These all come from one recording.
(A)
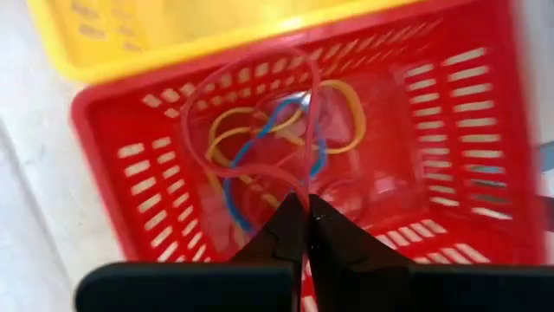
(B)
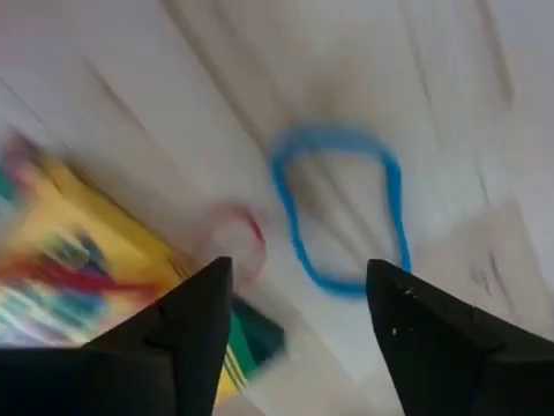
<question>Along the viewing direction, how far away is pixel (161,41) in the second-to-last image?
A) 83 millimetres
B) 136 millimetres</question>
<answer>B</answer>
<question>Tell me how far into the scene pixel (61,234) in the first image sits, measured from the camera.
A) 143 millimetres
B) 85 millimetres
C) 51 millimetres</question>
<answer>A</answer>
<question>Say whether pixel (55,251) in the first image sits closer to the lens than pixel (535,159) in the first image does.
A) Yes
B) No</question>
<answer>B</answer>
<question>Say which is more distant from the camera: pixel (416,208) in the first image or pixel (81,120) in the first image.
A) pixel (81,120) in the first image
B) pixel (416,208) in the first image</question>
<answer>B</answer>
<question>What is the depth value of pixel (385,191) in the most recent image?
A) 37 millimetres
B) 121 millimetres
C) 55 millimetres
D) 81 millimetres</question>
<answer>B</answer>
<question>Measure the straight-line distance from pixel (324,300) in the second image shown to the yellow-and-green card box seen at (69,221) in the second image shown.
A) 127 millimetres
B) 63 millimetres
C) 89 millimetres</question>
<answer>C</answer>
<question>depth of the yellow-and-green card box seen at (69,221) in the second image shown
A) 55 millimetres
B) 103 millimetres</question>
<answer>B</answer>
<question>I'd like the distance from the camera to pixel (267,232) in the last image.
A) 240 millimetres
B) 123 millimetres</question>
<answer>B</answer>
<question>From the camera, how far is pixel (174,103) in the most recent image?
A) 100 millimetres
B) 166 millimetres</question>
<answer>A</answer>
